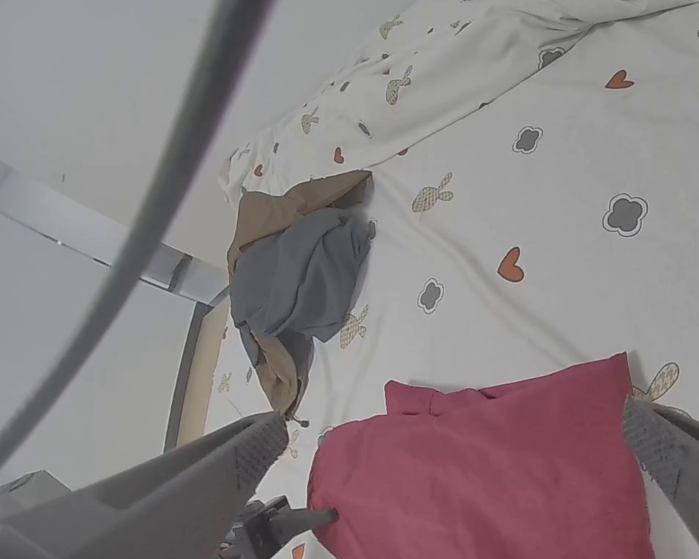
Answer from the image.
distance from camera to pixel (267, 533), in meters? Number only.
0.378

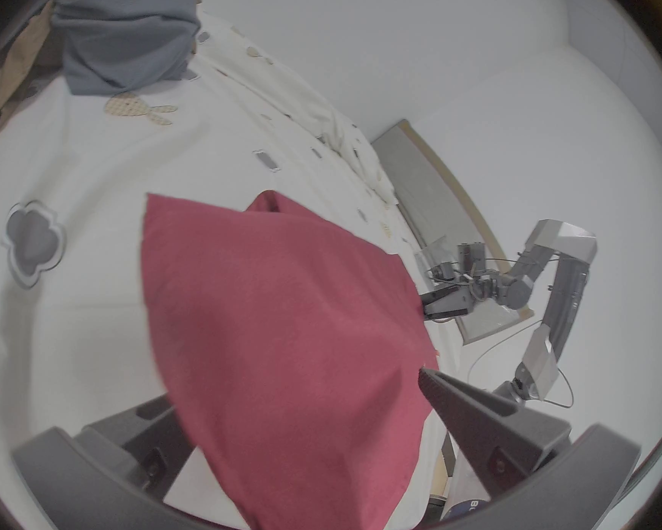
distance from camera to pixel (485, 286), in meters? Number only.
0.306

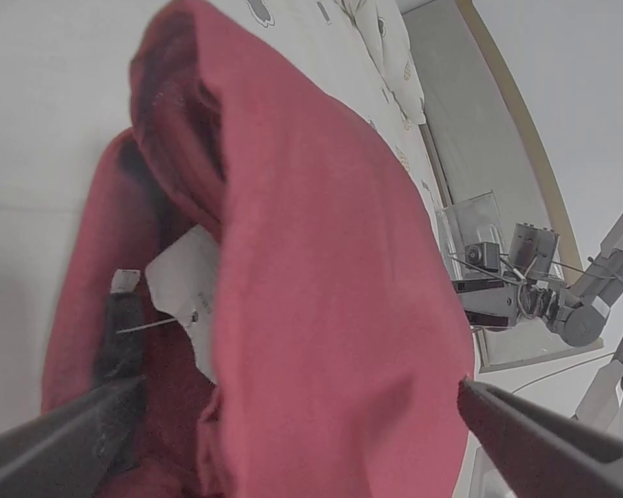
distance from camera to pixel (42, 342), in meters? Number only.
0.070

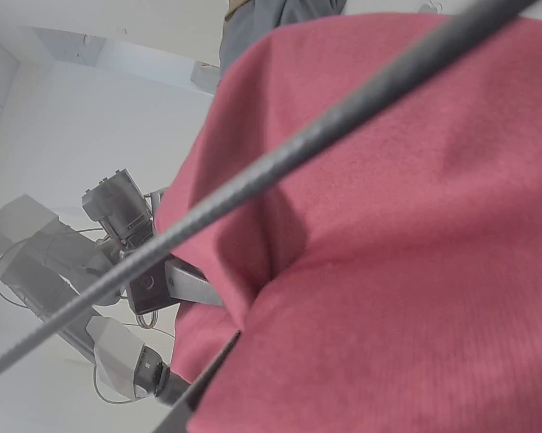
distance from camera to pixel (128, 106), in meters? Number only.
2.646

